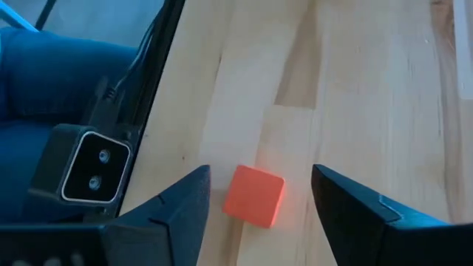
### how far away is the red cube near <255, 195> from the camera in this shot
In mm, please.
136

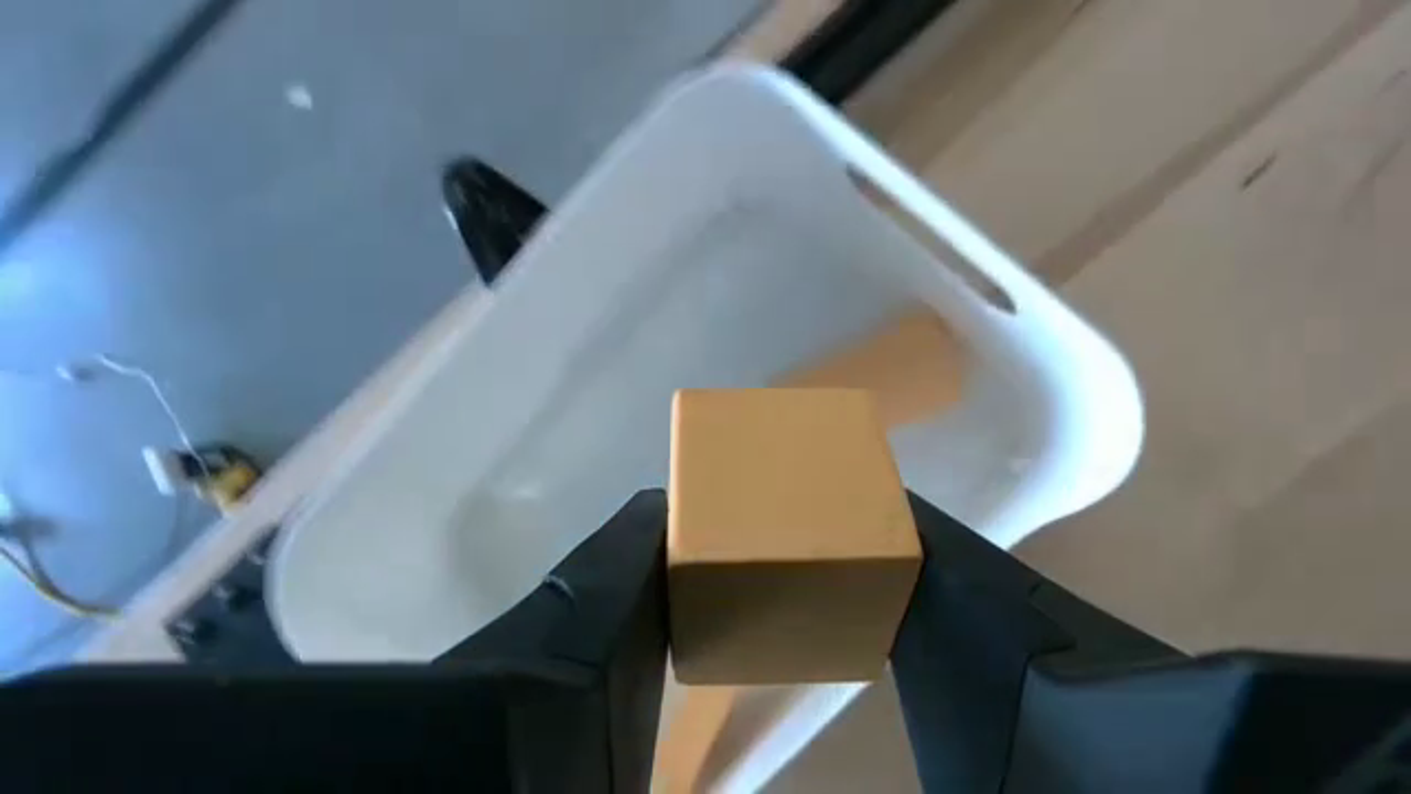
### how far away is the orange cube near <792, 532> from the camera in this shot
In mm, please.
86

